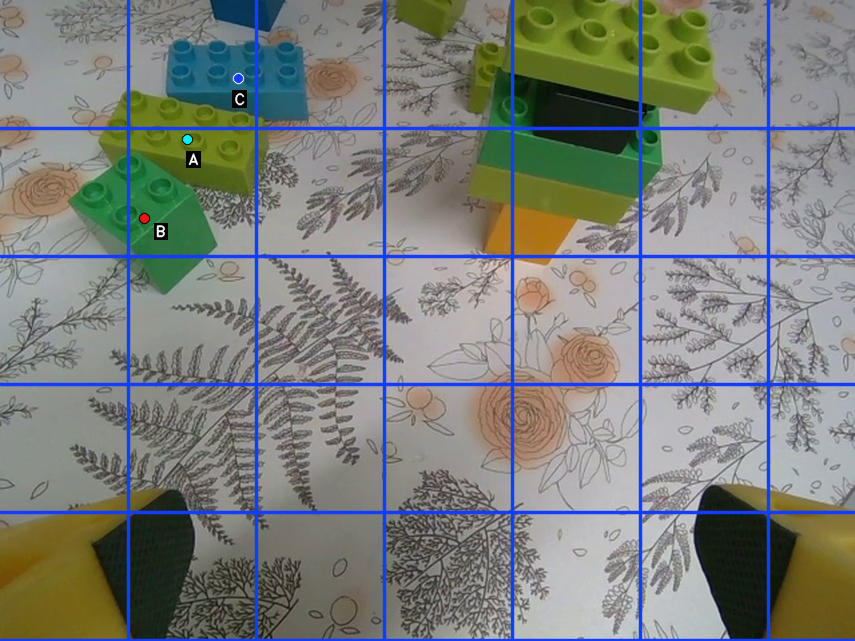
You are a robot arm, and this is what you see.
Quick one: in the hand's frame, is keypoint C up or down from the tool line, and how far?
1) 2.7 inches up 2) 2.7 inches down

1)

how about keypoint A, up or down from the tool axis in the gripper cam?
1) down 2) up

2)

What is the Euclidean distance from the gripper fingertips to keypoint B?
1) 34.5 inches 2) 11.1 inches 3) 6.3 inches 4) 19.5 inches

3)

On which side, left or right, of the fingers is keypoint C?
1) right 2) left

2)

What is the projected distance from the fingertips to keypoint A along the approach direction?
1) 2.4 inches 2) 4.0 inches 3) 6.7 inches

3)

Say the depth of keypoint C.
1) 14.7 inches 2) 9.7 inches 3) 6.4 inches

2)

